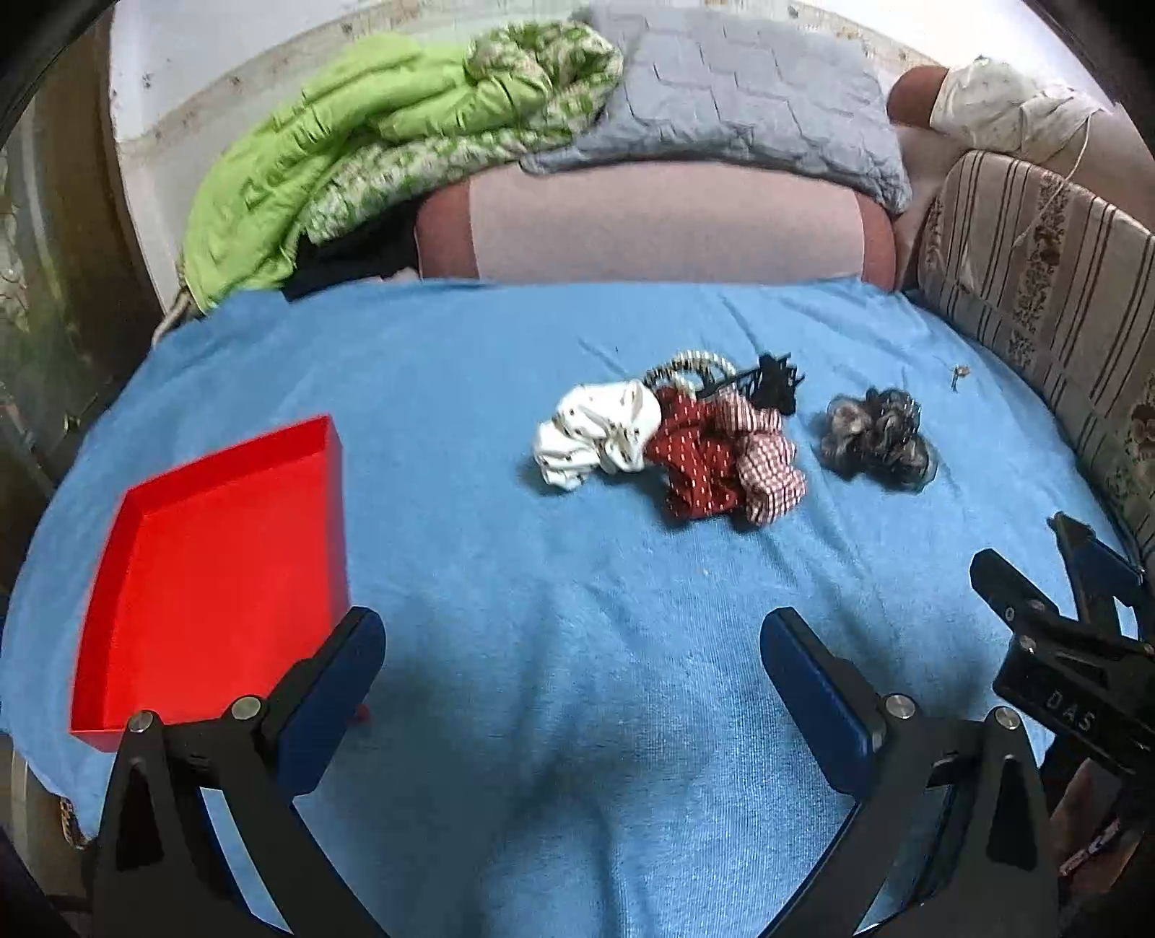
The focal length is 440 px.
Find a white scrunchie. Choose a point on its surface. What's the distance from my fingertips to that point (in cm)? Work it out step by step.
Where the fingertips would meet: at (573, 597), depth ≈ 13.1 cm
White scrunchie: at (595, 434), depth ≈ 26.2 cm
Forward = object depth - fingertip depth = 26.2 - 13.1 = 13.1 cm
Right of the fingertips ≈ 1.3 cm
Down from the fingertips ≈ -6.3 cm
Total distance = √(forward² + right² + down²) = √(13.1² + 1.3² + (-6.3)²) = 14.6 cm
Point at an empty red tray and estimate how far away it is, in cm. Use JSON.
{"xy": [209, 569], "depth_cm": 23.4}
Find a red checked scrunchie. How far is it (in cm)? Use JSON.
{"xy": [769, 466], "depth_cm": 24.5}
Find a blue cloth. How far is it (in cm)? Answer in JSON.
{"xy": [577, 576], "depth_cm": 24.6}
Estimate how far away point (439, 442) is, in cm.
33.3
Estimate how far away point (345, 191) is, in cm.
51.3
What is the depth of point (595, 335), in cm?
44.5
